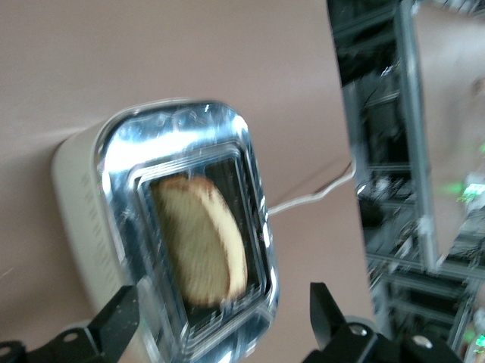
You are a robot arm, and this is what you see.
The physical length of the bread at (200, 237) comes to roughly 10.6 cm.
The z-distance from the camera to the bread at (200, 237) is 22.9 cm.
Edge to edge, the bread at (200, 237) spans 5.8 cm.
